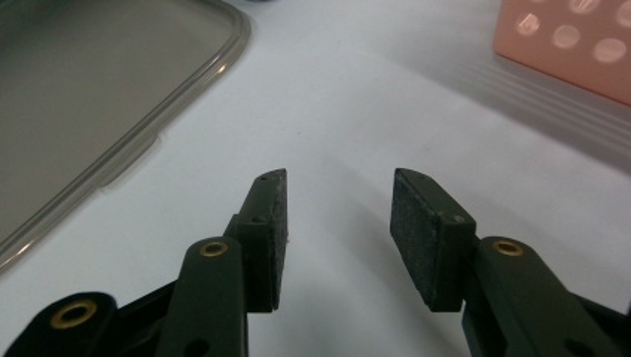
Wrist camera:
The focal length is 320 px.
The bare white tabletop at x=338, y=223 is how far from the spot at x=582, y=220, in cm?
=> approx. 8.8cm
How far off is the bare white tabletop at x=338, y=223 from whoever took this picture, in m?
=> approx. 0.136m
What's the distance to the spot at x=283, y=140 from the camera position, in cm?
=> approx. 16.5cm
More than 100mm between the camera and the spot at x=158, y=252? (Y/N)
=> Y
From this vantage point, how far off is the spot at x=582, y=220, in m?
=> approx. 0.114m
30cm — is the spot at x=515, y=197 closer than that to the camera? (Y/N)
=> Y
